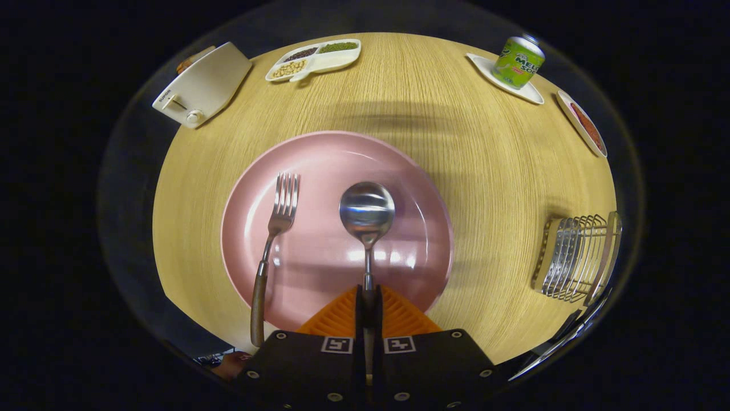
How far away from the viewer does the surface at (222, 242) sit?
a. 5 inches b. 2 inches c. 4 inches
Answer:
a
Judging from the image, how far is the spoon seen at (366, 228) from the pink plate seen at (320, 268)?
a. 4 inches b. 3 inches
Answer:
b
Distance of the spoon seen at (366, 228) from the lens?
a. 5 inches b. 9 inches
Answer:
a
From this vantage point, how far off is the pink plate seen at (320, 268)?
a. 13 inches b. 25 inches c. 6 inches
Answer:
c
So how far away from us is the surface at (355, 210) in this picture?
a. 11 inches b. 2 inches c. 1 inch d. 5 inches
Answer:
d
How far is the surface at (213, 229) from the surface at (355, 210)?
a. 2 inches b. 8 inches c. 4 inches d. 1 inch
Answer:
b
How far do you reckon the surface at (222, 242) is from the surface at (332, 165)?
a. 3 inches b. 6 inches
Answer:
b
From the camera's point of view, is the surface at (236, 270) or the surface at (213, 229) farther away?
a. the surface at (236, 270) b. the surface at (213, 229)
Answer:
b
